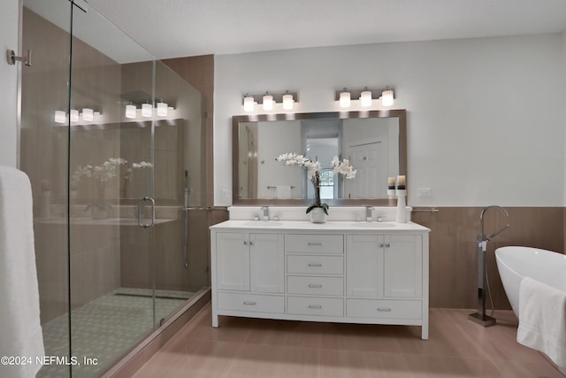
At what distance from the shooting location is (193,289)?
285cm

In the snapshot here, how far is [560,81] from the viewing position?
2721mm

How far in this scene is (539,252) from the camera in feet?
8.22

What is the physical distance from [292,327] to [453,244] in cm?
170

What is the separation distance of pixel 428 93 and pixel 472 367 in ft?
7.49

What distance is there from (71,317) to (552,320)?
2671 mm

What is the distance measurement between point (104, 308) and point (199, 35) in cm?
236

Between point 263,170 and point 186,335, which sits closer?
point 186,335

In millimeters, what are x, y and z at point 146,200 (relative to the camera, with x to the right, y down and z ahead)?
(-1004, 85, 2180)

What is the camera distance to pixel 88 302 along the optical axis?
1814 millimetres

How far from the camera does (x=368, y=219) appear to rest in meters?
2.80

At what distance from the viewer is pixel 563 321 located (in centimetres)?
158

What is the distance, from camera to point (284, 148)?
3.01m

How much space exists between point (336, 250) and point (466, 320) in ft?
4.53

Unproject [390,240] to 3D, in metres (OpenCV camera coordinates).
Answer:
(0.84, 0.40, 2.31)

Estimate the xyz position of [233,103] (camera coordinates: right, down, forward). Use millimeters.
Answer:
(-523, -898, 3105)

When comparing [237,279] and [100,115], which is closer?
[100,115]

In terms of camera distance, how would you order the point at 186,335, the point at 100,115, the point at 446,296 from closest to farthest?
the point at 100,115
the point at 186,335
the point at 446,296

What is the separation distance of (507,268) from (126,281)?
9.26 ft

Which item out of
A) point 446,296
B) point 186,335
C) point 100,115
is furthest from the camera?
point 446,296

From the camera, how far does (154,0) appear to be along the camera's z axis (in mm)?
2215

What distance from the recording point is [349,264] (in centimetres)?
234
